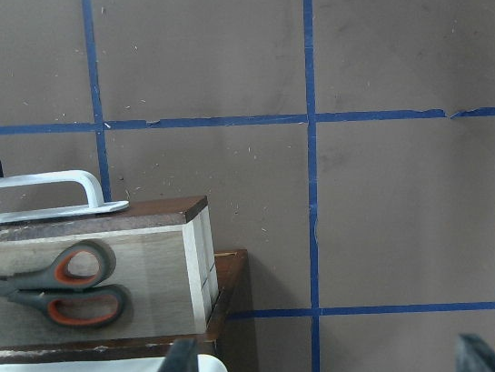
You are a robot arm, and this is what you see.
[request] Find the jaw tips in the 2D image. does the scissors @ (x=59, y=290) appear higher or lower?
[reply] Higher.
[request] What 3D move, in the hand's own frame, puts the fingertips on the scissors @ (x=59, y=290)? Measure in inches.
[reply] Left by 8.3 inches, down by 1.7 inches, forward by 7.4 inches.
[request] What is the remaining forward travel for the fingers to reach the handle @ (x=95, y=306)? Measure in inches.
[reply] 7.6 inches.
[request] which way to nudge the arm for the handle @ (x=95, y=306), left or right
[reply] Left.
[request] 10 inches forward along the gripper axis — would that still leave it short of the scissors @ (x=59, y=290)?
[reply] No.
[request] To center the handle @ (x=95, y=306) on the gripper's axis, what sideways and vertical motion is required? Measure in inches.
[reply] Left by 7.2 inches, down by 2.3 inches.
